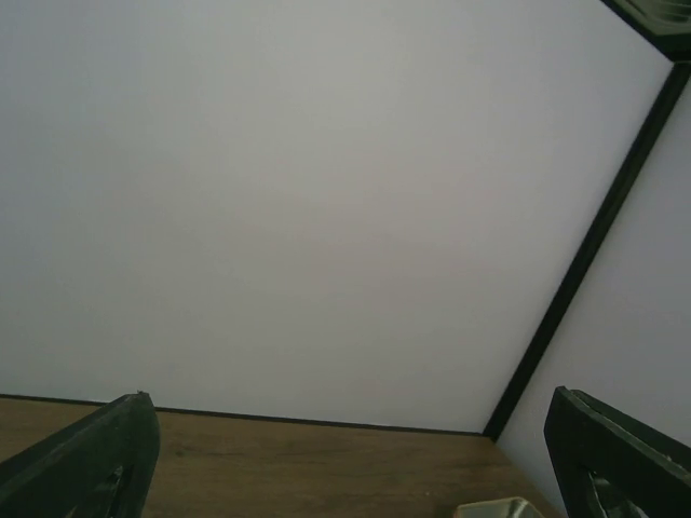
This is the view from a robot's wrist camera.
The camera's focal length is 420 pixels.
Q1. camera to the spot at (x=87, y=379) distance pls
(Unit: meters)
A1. 0.670 meters

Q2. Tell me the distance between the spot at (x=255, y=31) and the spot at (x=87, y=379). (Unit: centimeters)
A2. 59.1 centimeters

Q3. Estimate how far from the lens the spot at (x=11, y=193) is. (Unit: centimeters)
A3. 55.1 centimeters

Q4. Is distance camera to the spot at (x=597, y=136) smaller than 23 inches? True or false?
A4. false

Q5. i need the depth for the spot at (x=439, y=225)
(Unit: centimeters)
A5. 82.0 centimeters

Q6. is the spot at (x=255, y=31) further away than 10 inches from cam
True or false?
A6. true

